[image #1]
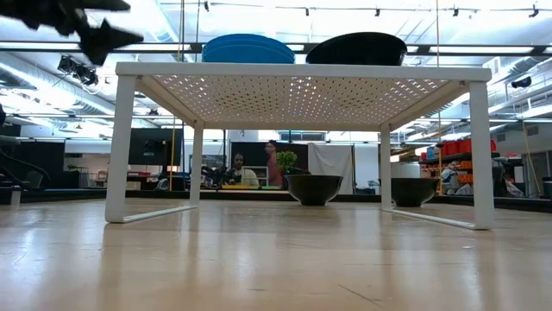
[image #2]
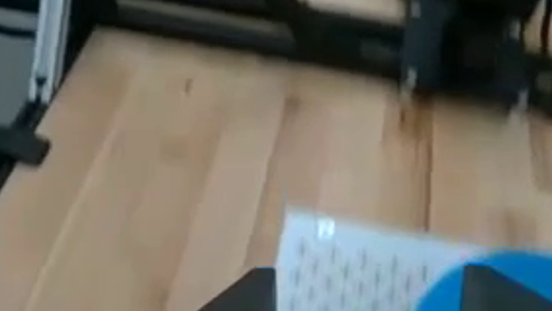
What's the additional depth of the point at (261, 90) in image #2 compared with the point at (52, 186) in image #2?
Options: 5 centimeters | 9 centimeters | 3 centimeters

9 centimeters

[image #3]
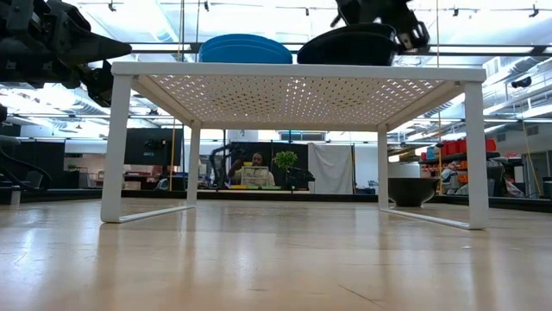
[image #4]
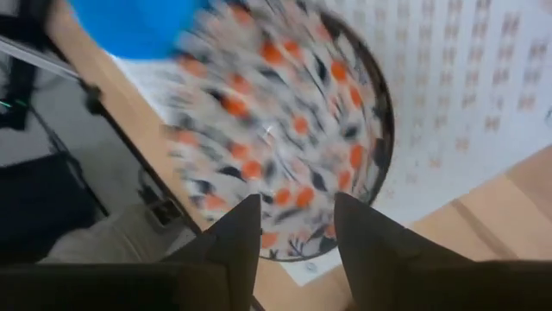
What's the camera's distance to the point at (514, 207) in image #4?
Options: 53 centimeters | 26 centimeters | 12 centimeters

26 centimeters

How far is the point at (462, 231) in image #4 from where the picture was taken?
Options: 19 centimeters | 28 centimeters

28 centimeters

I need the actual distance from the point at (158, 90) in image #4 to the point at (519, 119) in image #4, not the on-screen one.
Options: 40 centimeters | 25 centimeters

25 centimeters

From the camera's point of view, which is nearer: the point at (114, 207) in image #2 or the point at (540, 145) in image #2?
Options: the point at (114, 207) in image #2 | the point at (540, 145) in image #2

the point at (114, 207) in image #2

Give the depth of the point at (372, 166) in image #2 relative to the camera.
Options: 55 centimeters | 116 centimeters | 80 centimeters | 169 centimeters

55 centimeters

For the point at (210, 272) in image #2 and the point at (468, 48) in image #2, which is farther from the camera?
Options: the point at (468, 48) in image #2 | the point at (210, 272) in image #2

the point at (468, 48) in image #2

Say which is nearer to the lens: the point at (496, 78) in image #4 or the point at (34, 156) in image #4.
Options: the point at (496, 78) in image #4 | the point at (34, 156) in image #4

the point at (496, 78) in image #4

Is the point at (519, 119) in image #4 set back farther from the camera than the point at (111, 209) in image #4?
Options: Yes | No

No

